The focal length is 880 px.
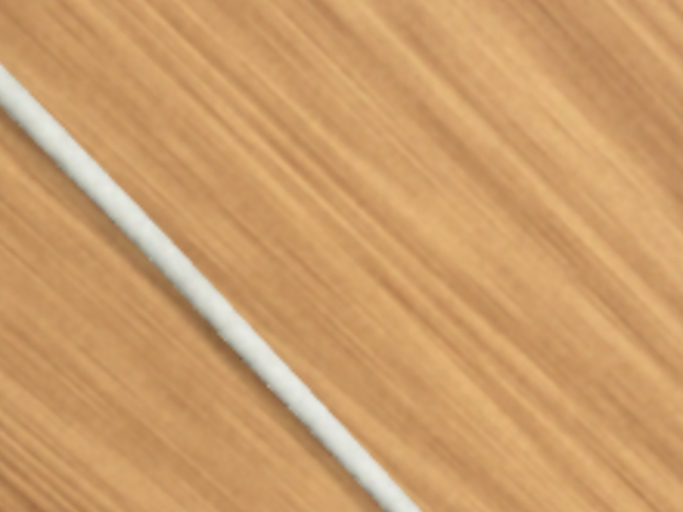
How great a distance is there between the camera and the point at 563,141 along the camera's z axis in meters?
0.192

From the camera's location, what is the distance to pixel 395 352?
0.199 meters

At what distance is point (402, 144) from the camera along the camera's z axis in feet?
0.633

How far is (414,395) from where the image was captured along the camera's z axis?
20.0 centimetres

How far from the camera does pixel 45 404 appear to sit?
0.204 meters
